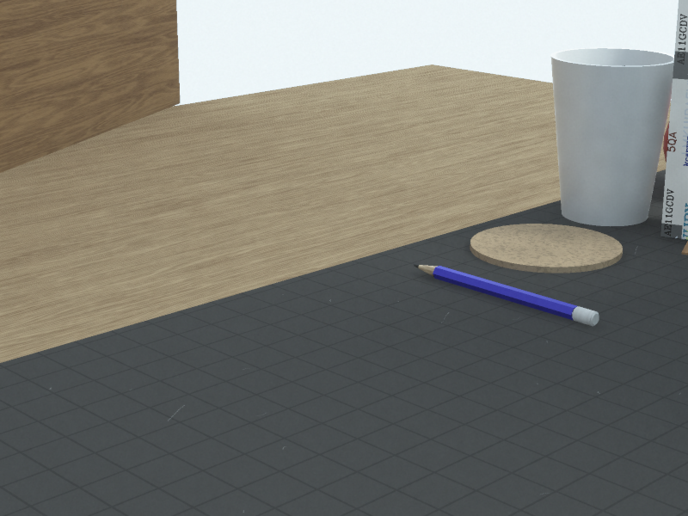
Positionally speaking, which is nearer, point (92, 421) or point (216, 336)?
point (92, 421)

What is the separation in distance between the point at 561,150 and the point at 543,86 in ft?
19.08

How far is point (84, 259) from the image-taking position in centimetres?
383.1

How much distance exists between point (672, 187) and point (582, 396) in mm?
285

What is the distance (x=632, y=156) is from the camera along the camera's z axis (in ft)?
2.93

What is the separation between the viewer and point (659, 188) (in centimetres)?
101.4

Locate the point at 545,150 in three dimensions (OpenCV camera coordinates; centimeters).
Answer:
(79.6, -42.3, 520.9)

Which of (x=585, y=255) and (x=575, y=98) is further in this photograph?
(x=575, y=98)

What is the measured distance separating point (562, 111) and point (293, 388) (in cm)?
35.7

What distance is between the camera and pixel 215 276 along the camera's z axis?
144.83 inches

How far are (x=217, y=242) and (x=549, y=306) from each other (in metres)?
3.29

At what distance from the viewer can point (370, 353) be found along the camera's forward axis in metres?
0.68

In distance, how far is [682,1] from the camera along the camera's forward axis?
2.741 ft

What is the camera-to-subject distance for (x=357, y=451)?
0.57m

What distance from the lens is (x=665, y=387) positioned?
0.64 metres

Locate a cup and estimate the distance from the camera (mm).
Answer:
(610, 131), 886 mm

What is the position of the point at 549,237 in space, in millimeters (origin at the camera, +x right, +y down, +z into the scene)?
(136, -13, 872)

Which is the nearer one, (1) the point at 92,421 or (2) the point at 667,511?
(2) the point at 667,511
